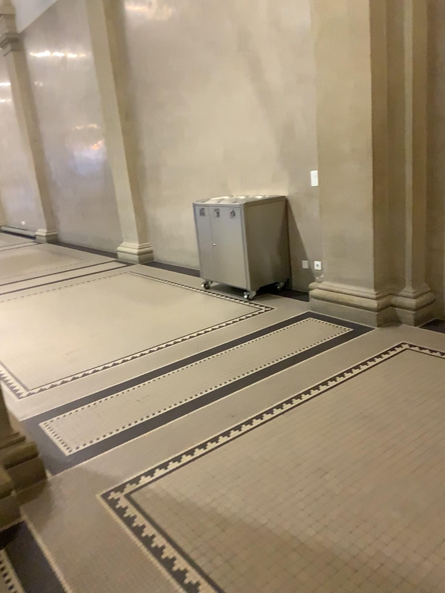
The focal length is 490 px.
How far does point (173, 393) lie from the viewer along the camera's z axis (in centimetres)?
321

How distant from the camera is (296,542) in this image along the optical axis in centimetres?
190

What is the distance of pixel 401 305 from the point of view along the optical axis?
13.1 ft

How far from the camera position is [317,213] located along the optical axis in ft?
14.5

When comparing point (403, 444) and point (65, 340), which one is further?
point (65, 340)

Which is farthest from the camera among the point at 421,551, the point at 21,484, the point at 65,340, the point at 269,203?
the point at 269,203

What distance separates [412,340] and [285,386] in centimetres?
115

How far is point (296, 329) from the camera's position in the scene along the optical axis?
4164mm

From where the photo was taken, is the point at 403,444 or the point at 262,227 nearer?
the point at 403,444

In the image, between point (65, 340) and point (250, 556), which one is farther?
point (65, 340)

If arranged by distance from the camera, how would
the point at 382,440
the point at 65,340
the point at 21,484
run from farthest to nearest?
the point at 65,340 → the point at 382,440 → the point at 21,484

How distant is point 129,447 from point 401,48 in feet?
11.0

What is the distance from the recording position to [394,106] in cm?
376

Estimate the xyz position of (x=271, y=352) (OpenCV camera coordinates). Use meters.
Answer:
(0.38, 0.47, 3.73)

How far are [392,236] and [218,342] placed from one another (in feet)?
5.43

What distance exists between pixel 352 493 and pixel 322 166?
113 inches

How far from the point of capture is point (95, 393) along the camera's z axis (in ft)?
10.9

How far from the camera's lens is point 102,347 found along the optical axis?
13.7 feet

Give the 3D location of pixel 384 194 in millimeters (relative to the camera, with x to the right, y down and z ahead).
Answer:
(1296, -758, 3910)

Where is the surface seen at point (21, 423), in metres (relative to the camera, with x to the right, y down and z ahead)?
(-1.14, 0.76, 2.79)

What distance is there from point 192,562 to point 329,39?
3.69 m

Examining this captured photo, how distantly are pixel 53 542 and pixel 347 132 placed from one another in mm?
3446

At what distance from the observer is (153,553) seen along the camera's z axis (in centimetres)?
191
